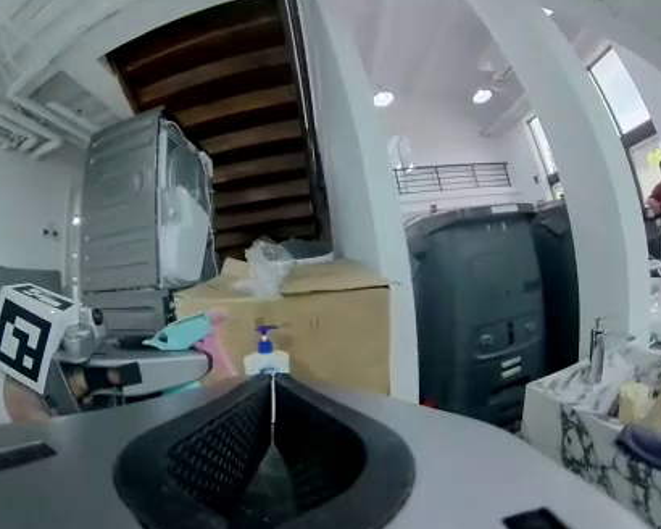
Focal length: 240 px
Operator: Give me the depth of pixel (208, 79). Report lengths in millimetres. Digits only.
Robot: 1237
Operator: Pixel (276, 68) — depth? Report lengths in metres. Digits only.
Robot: 1.315
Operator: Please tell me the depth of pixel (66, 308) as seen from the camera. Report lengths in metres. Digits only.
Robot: 0.134
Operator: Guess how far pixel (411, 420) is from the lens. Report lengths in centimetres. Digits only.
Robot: 7.7
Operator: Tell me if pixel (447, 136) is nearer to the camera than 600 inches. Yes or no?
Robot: yes
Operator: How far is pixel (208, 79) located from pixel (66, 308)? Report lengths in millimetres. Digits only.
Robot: 1787
